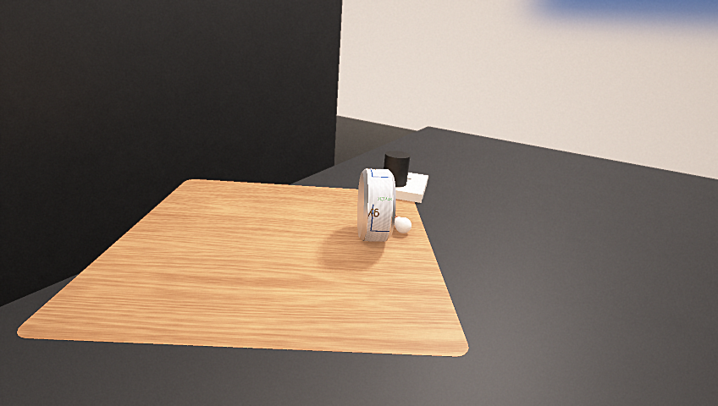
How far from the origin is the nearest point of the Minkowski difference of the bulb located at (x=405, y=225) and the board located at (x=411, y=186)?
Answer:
3.4 inches
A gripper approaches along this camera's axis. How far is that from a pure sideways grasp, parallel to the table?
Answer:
24 deg
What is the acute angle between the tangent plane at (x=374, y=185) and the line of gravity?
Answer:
55 deg
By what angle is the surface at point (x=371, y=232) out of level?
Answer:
68 deg
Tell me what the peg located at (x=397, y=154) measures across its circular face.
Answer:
1.5 inches
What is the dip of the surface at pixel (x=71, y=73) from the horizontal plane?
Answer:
90 deg
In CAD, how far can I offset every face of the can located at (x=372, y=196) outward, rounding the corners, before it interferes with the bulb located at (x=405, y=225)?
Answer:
0.4 inches
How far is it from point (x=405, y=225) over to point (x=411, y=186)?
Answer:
5.6 inches
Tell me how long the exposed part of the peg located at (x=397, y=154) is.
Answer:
1.9 inches
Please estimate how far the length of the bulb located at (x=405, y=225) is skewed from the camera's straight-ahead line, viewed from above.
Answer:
33 deg
